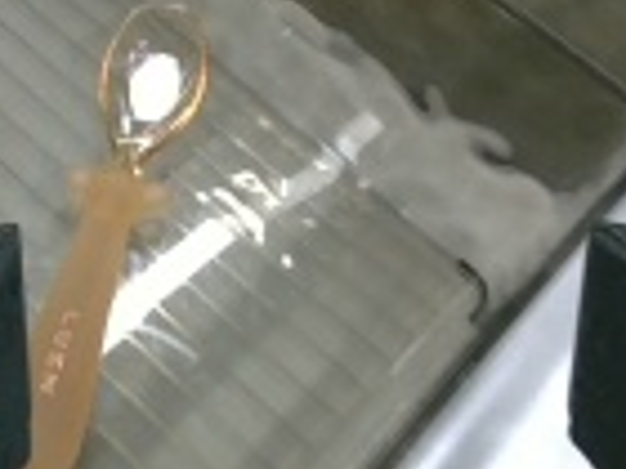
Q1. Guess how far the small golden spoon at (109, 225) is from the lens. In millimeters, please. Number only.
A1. 231

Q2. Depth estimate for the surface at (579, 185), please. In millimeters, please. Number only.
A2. 217

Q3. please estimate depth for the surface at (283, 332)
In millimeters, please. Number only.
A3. 238

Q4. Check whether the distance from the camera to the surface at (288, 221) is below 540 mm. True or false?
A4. True

